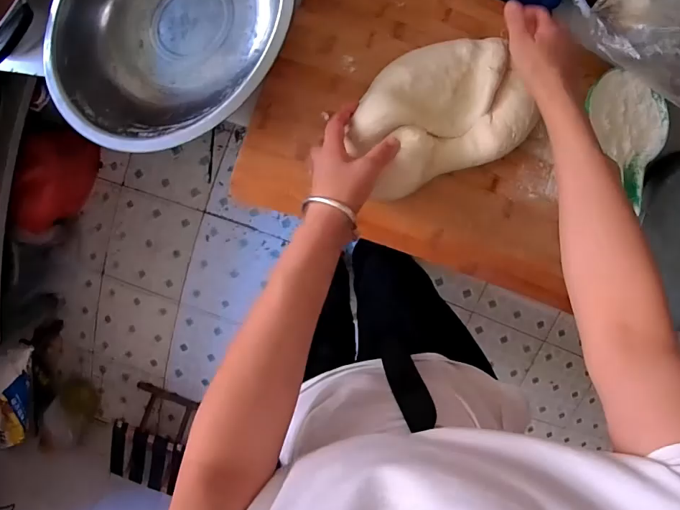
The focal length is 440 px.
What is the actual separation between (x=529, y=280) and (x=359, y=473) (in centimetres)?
39.2

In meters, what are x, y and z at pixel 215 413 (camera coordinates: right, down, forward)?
(-0.097, 0.114, 0.306)

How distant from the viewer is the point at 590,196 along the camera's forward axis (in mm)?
324

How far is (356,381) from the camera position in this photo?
430 millimetres

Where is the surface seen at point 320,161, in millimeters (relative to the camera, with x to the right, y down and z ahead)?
(-20, -89, 416)

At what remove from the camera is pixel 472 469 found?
0.714 feet

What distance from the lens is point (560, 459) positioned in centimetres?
21.0

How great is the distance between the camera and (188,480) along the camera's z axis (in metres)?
0.280

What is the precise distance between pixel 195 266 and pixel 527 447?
4.020ft

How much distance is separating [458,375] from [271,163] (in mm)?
317

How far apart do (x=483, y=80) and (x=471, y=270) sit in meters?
0.235

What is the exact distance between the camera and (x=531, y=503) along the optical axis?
181 mm

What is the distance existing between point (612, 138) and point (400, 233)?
28.8 centimetres

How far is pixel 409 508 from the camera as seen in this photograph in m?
0.197

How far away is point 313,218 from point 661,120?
45.3 cm

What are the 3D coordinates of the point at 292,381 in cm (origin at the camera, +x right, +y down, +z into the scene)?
(-4.0, 10.2, 35.0)

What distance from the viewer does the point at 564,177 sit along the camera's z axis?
0.350m

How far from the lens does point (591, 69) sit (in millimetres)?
476
